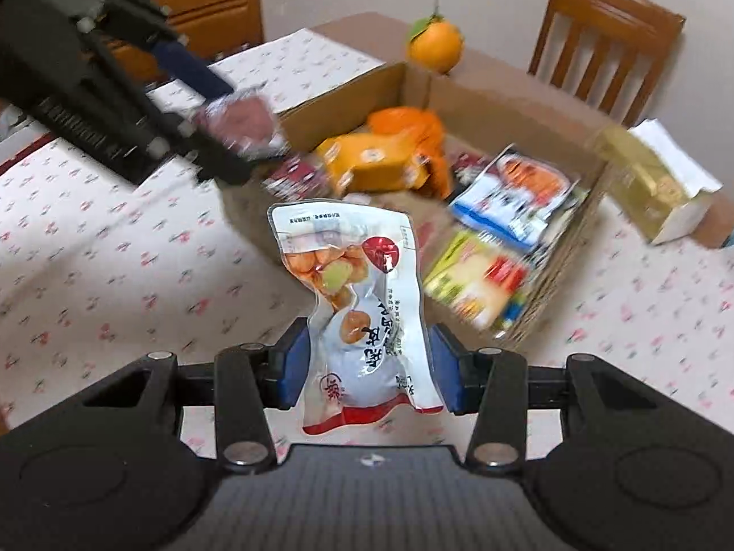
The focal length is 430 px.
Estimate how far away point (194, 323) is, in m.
0.291
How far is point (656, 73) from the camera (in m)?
0.896
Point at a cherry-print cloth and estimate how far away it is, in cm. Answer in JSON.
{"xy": [88, 274], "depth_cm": 30.5}
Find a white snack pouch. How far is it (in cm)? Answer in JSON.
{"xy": [353, 254], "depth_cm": 14.8}
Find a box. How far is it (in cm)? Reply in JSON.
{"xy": [647, 192], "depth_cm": 37.5}
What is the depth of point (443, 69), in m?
0.570
